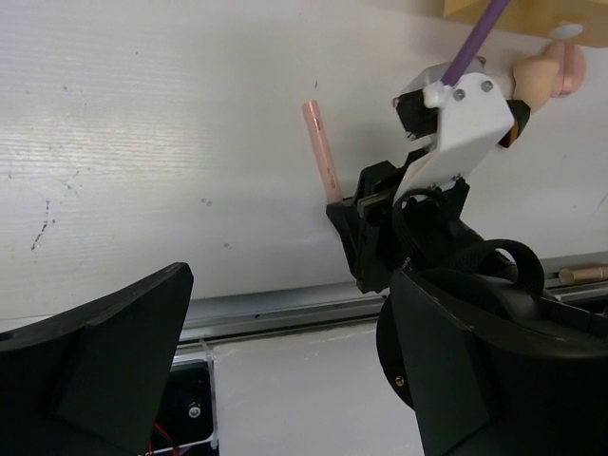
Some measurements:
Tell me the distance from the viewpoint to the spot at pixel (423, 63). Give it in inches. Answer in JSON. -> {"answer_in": 14.1}
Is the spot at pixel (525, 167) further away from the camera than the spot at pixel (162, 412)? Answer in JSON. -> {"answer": true}
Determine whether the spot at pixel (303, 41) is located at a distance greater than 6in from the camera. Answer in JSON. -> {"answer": true}
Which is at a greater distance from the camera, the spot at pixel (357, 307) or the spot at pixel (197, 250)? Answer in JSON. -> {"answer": "spot at pixel (357, 307)"}
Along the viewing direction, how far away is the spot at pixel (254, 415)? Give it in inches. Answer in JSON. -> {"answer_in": 13.5}
